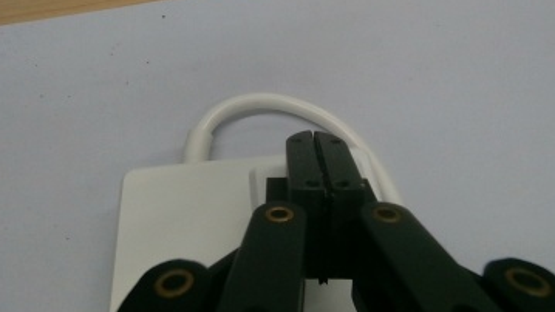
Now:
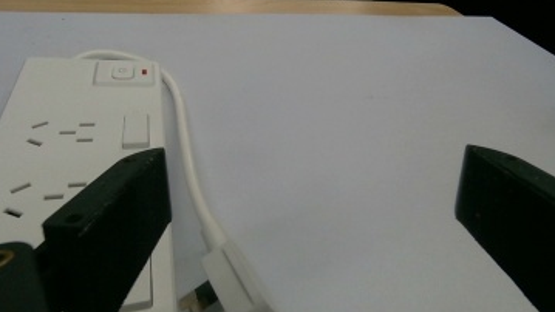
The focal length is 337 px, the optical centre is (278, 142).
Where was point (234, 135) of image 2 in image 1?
hidden
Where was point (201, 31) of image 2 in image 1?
[387, 10]
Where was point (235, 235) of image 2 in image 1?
out of view
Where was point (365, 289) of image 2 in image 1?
out of view
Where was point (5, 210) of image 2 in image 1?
out of view
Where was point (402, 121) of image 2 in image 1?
out of view
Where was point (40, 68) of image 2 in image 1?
[152, 204]
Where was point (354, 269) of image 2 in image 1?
out of view
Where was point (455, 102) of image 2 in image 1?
out of view
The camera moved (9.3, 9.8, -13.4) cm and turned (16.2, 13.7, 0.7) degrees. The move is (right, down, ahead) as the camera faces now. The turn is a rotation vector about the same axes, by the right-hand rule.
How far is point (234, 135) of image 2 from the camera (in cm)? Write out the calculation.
Same point in image 1: hidden, so can't triangulate
Depth by eye ≈ 25.3 cm
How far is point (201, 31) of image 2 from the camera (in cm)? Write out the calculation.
Same point in image 1: (387, 10)
Lens distortion: small
Without the rotation = (387, 10) rotated by (-16.2, -13.7, -0.7) degrees = (297, 114)
Parallax in x = 297 − 201 = 96 px
Pixels from centre = 297 − 278 = 19 px
Depth = (focal length × move right − pixels from centre × move ahead) / parallax = (337 × 9.3 − 19 × (-13.4)) / 96 = (3134.1 − (-254.6)) / 96 = 3388.7 / 96 = 35.3 cm
